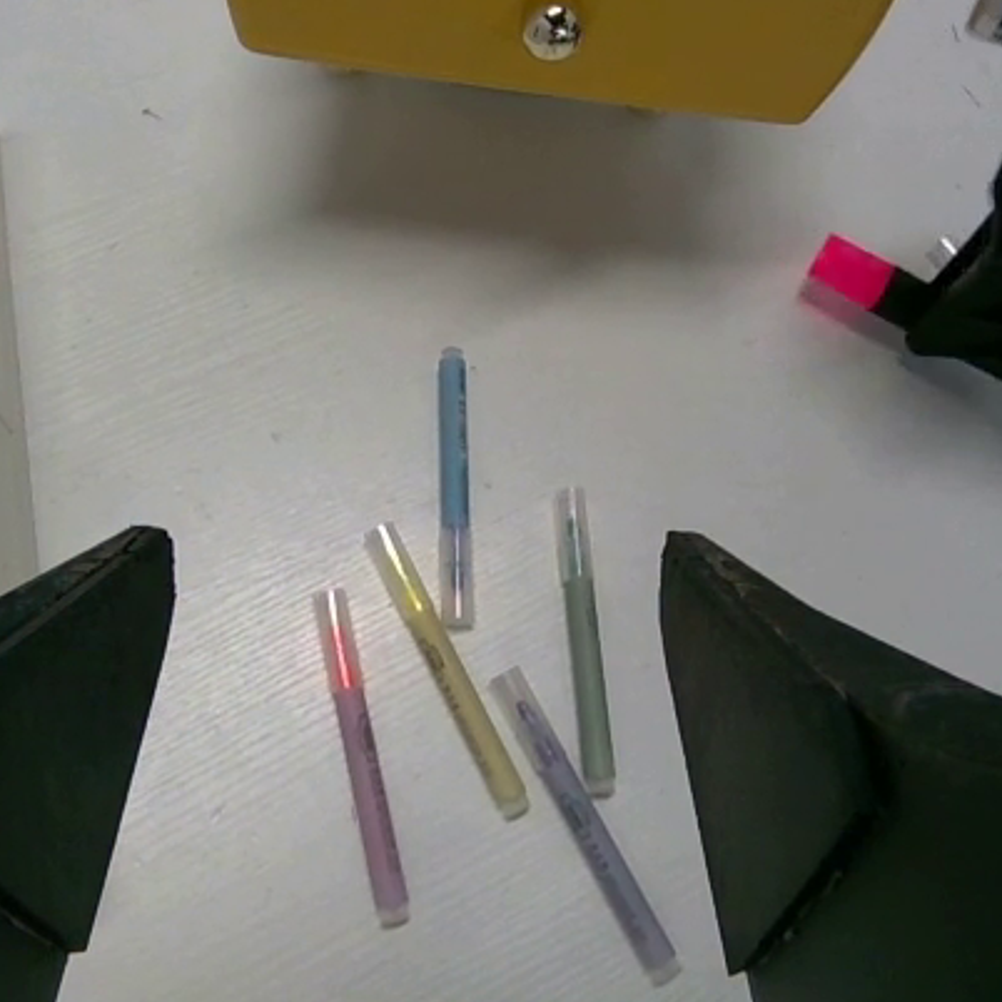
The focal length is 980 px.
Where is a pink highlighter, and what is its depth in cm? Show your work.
Position in the image: (347, 681)
Endpoints: (328, 589), (396, 926)
Apparent size = sqrt((396 - 328)**2 + (926 - 589)**2) = 344 px
Real size ~ 12.2 cm
Depth = focal length * real size / apparent size = 980 * 12.2 / 344 = 34.8 cm
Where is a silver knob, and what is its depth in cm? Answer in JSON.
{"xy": [552, 33], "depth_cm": 32.4}
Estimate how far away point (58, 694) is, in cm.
10.8
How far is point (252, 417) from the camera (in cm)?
40.9
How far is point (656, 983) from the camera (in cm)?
34.0
